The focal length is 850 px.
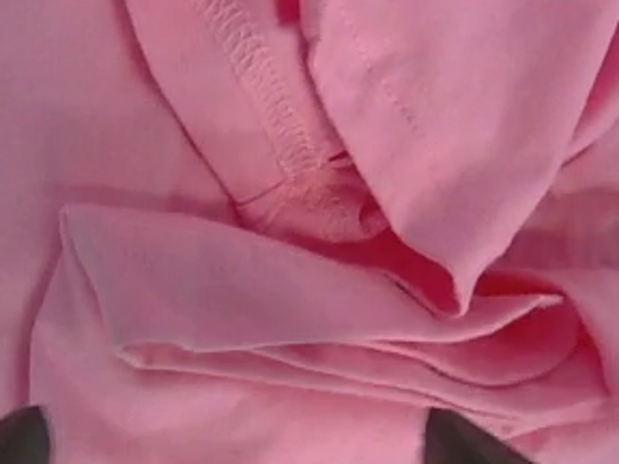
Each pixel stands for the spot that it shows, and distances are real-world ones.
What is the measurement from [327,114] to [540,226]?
0.08 metres

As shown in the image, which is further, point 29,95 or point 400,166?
point 400,166

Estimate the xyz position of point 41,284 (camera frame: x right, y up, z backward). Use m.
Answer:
(-0.055, -0.011, -0.167)

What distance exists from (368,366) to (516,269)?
5.2 cm

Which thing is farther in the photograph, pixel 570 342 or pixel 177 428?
pixel 570 342

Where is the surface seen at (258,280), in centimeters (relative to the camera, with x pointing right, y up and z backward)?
(-1.1, -1.0, -17.0)

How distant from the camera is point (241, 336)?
0.532 feet

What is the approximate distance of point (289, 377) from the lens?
0.18m

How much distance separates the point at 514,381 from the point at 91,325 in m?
0.11

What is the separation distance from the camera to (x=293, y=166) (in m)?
0.18

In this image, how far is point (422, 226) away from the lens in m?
0.18

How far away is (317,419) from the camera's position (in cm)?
19.7

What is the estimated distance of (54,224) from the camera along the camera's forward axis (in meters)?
0.17

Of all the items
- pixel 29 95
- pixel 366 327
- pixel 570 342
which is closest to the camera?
pixel 29 95

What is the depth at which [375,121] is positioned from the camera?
0.18 m

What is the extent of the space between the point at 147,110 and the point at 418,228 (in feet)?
0.20

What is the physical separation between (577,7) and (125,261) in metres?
0.11

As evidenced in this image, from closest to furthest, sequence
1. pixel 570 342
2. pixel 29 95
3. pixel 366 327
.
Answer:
pixel 29 95 → pixel 366 327 → pixel 570 342

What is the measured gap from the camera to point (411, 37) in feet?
0.58

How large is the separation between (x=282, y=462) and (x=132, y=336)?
61 mm

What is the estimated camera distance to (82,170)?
16.5 centimetres

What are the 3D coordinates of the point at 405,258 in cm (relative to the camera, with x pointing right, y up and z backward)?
(2.0, -0.7, -19.5)
